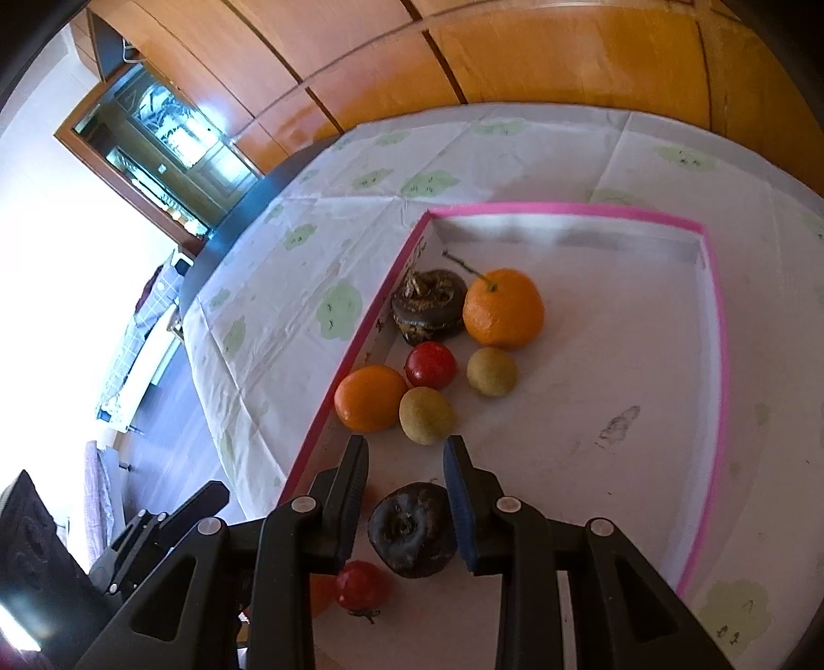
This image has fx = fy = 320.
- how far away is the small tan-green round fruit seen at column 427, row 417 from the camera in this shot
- 14.2 centimeters
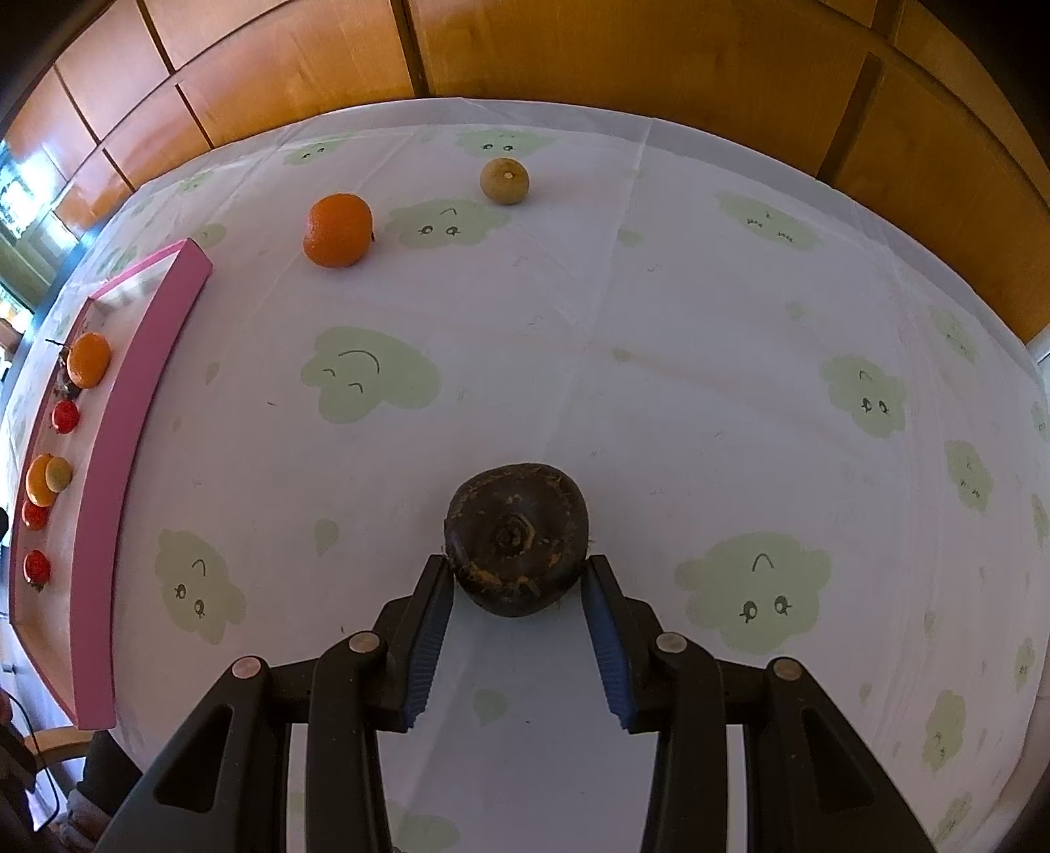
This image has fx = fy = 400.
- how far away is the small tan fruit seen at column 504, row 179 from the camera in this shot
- 16.9 centimeters
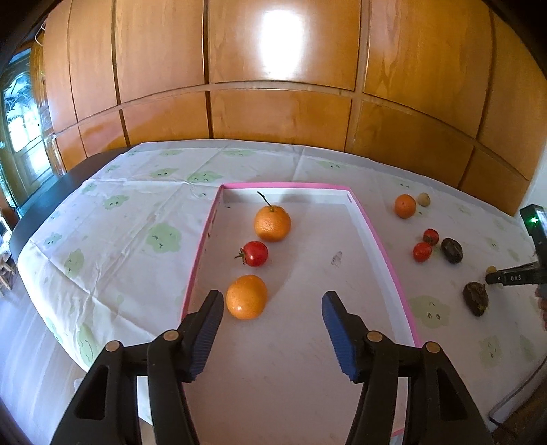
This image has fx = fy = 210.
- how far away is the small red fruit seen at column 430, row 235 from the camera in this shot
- 24.3 centimeters
